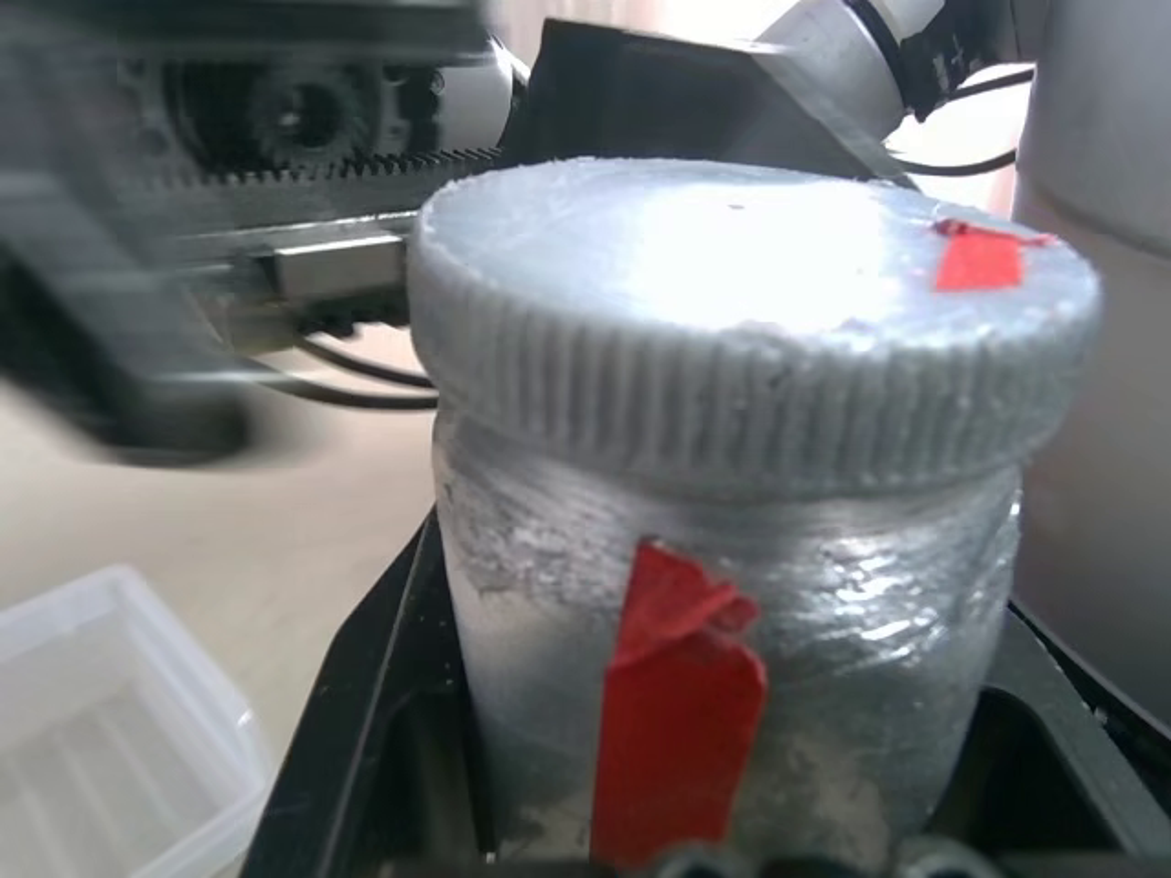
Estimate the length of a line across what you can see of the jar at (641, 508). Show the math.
Real span: about 4.7 cm
Endpoints: (439, 503), (1016, 520)
Span in pixels = sqrt((1016 - 439)^2 + (520 - 503)^2) = 577 px
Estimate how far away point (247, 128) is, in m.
0.09
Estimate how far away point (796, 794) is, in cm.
5.8
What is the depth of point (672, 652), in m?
0.06
